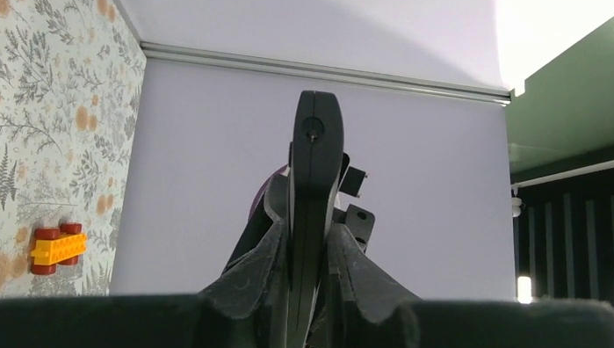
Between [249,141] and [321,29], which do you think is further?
[249,141]

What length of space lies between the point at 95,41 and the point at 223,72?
345mm

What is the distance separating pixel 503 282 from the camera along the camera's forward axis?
0.91 m

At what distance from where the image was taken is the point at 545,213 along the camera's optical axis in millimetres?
2346

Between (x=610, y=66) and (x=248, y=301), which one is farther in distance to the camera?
(x=610, y=66)

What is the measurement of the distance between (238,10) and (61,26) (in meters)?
0.33

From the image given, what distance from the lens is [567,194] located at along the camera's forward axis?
220.1 centimetres

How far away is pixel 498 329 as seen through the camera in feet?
0.10

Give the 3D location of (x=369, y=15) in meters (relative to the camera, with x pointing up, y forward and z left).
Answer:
(0.311, 0.740, -0.123)

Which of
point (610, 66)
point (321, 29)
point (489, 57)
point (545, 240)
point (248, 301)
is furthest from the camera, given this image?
point (545, 240)

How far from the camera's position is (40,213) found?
1.694 ft

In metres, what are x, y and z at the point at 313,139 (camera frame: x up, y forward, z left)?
(0.009, 0.100, -0.002)

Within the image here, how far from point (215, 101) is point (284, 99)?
16.6cm

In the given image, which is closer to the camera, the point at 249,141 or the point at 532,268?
the point at 249,141

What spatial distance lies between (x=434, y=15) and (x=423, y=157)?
0.36m

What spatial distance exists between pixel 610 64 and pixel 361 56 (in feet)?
3.32

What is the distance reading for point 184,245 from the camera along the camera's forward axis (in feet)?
2.79

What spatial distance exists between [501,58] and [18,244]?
954mm

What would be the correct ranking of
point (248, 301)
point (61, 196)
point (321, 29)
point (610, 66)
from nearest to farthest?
point (248, 301) < point (61, 196) < point (321, 29) < point (610, 66)

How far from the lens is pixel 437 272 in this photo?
0.90 meters

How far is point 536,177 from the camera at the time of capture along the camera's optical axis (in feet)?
7.51

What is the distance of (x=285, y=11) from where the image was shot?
74.7cm

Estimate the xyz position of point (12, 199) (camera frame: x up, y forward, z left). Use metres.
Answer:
(-0.031, 0.457, 0.352)
